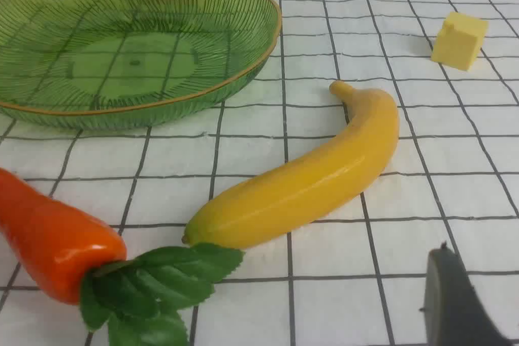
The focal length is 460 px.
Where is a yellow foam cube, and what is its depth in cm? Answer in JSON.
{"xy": [460, 36], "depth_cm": 40.0}
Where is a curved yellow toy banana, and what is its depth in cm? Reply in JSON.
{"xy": [289, 196], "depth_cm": 25.1}
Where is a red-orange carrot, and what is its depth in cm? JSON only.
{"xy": [63, 242], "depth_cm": 21.4}
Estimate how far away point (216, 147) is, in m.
0.328
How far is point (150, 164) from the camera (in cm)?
31.2
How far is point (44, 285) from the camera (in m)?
0.213
